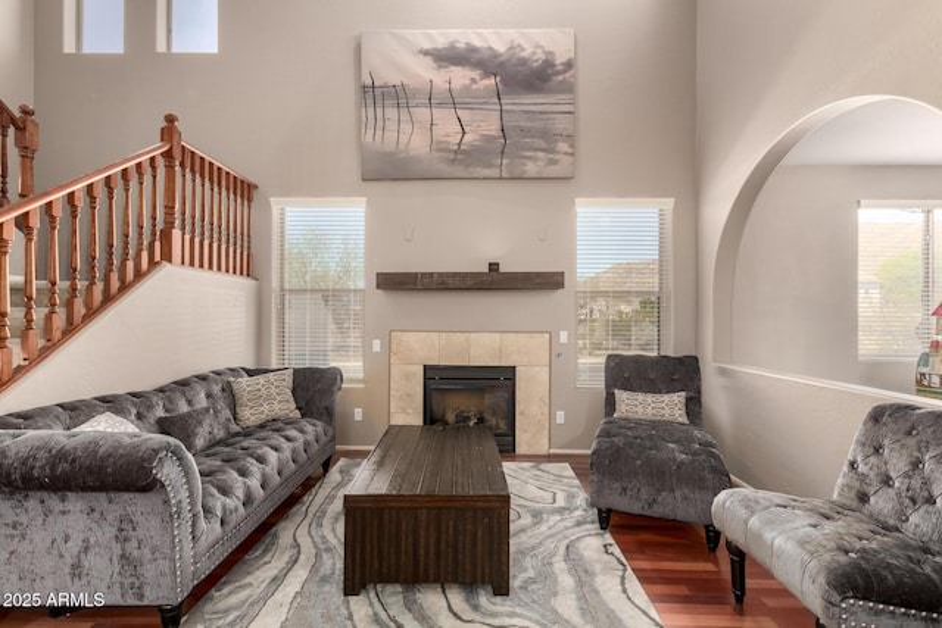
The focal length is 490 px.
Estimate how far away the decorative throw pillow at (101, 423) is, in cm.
238.3
